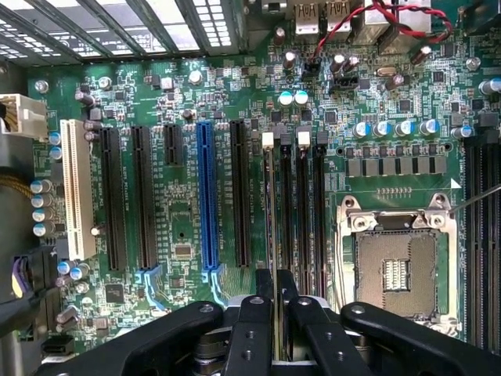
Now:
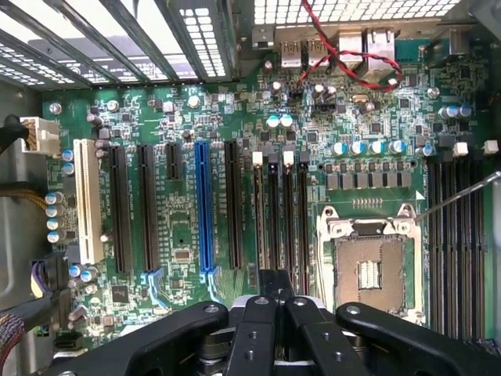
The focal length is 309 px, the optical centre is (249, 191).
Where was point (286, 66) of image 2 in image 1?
[301, 33]
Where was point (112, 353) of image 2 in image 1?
on the gripper
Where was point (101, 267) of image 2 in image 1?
[93, 263]
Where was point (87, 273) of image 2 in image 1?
[77, 270]
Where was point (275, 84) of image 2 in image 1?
[289, 55]
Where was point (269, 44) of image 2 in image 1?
[282, 5]
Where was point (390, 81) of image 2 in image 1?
[423, 49]
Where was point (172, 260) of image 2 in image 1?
[172, 256]
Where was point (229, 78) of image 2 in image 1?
[236, 49]
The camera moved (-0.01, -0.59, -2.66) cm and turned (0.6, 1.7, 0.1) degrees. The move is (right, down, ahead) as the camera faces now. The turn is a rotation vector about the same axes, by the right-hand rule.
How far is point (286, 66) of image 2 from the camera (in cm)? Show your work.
In image 1: (301, 33)
Lens distortion: small
Corrected for the turn = (301, 33) rotated by (-0.6, -1.7, -0.1) degrees = (291, 38)
Parallax in y = 38 - 66 = -28 px
Pixels from centre = 38 - 191 = -153 px
Depth = (focal length * move down - pixels from centre * move ahead) / parallax = (309 * (-0.59) - (-153) * (-2.66)) / (-28) = (-182.31 - 406.98) / (-28) = -589.29 / (-28) = 21.0 cm
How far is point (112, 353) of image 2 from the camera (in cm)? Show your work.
In image 1: it moves with the camera, so can't triangulate
Estimated depth ~ 7.8 cm
